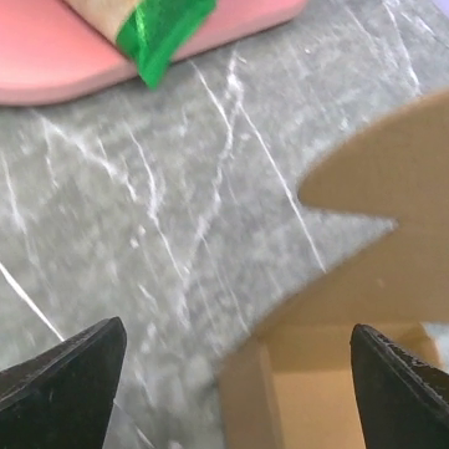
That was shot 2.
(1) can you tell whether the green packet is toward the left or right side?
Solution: Left.
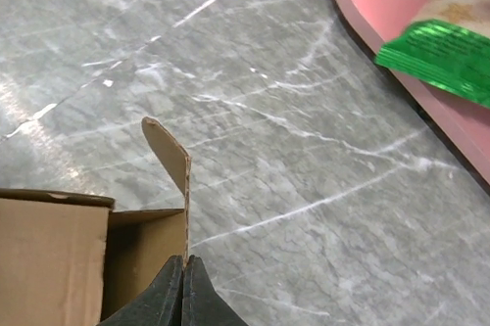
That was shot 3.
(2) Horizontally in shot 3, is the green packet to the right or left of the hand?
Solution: Right.
